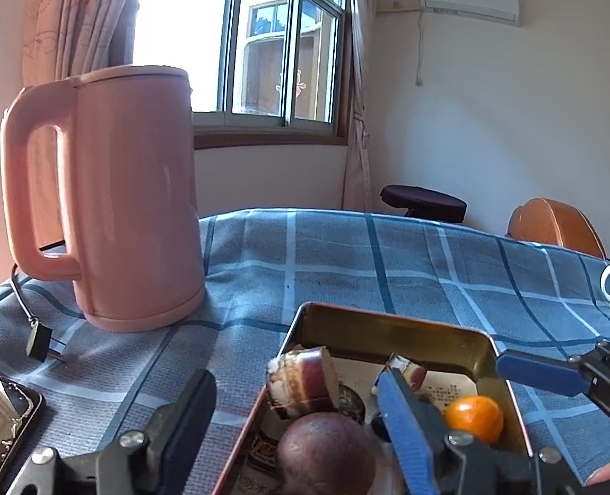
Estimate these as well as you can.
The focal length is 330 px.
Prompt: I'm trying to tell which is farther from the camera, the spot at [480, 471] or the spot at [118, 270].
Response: The spot at [118, 270]

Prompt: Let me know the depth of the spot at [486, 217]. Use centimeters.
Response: 226.0 centimeters

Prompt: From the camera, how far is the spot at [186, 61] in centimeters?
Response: 111.8 centimeters

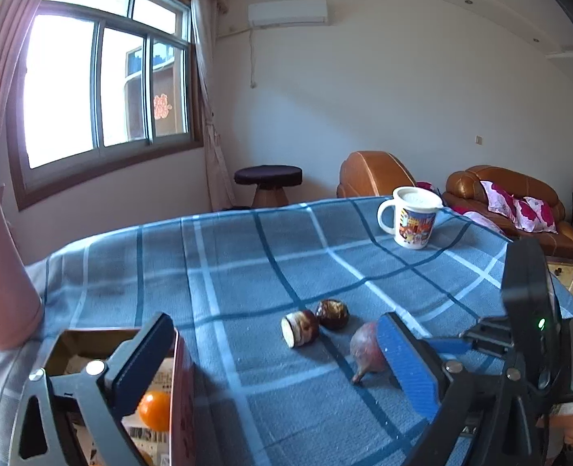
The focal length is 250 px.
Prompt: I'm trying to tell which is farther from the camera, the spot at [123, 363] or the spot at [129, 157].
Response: The spot at [129, 157]

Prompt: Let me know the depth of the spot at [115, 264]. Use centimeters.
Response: 32.2 centimeters

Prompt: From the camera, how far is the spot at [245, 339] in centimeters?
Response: 24.2 centimeters

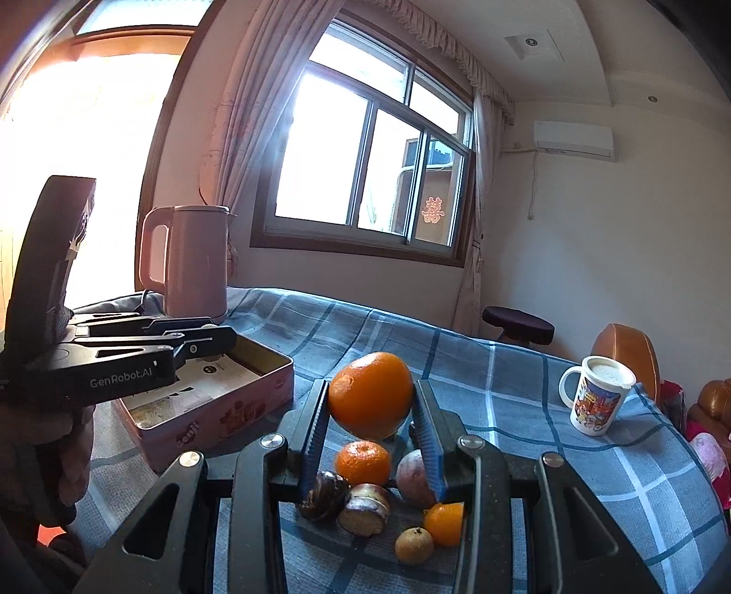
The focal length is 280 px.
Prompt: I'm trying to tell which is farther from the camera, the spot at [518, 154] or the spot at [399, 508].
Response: The spot at [518, 154]

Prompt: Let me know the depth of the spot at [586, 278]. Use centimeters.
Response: 179.5 centimeters

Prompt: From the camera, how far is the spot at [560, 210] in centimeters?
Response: 190.2 centimeters

